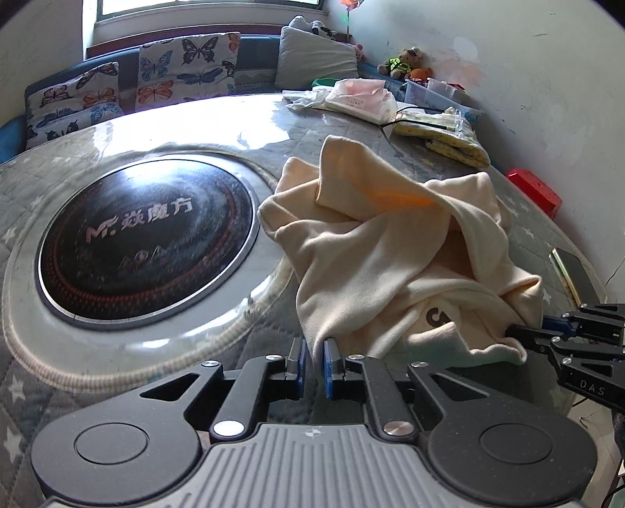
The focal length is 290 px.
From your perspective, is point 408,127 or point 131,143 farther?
point 408,127

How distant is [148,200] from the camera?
0.259 metres

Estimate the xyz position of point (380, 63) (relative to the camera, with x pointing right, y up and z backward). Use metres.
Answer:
(0.513, 1.650, -1.793)

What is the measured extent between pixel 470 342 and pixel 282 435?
17.4 cm

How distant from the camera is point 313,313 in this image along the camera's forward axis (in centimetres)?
17.4

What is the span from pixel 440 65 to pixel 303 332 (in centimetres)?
205.0

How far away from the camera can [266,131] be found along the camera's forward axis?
0.389 meters

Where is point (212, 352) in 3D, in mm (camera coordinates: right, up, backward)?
(-63, -48, -166)

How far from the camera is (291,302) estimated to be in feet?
0.661

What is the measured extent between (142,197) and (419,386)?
0.994ft

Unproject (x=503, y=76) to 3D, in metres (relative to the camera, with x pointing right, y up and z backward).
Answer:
(1.074, 1.133, -1.099)

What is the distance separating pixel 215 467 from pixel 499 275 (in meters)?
0.238

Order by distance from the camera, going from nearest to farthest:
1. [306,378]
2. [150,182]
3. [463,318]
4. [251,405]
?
[251,405], [306,378], [463,318], [150,182]

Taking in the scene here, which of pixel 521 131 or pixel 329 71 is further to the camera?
pixel 329 71

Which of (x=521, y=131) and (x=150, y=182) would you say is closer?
(x=150, y=182)

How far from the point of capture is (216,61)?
1.313 metres

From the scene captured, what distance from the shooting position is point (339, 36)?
1805 mm

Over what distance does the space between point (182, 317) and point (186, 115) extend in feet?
1.292

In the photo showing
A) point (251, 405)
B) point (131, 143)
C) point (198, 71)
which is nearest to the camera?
point (251, 405)

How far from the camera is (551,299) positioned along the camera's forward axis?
258 mm

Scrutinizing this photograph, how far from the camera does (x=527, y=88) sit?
101.3 centimetres

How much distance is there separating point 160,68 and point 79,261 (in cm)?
165.8

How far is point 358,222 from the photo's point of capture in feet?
0.729
